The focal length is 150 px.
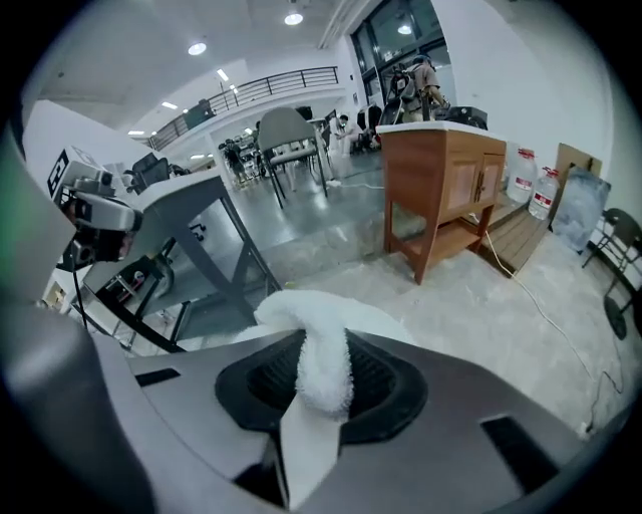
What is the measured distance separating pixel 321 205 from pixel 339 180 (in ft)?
2.640

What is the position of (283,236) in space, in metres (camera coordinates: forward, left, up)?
(0.913, 0.249, 0.116)

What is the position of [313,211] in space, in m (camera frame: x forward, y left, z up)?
(1.123, 0.077, 0.334)

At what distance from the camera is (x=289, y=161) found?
118.6 cm

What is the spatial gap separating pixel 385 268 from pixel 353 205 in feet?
1.643

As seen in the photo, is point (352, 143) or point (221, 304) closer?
point (221, 304)

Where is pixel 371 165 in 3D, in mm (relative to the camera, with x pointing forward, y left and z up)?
(2235, -799, 1498)

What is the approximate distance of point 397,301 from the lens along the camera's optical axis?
2.421 feet

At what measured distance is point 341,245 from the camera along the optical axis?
0.959m

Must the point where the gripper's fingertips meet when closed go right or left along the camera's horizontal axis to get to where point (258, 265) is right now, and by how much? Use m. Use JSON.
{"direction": "left", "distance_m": 0.347}

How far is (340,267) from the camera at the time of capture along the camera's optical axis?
1.035 meters

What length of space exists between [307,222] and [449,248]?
0.909 m

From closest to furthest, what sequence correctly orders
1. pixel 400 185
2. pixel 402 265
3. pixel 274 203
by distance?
pixel 400 185 → pixel 402 265 → pixel 274 203

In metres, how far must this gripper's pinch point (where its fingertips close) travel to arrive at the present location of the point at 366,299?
0.755

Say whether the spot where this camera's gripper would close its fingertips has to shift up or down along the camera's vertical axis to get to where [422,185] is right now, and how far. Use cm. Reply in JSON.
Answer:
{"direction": "up", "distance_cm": 33.4}

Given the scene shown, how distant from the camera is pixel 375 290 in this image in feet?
2.709

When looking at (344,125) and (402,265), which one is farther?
(344,125)

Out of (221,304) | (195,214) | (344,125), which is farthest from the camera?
(344,125)

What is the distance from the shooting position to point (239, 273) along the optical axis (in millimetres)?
495

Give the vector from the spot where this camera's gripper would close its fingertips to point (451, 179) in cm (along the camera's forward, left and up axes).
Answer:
(30.4, -46.7, 32.5)

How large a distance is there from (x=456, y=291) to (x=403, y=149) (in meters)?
0.786

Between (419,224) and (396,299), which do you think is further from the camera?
(419,224)

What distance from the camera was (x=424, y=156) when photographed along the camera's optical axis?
1.434 ft

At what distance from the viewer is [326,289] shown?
35.95 inches

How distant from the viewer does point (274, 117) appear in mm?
840

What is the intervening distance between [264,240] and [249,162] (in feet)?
18.601

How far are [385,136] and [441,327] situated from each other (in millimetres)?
956
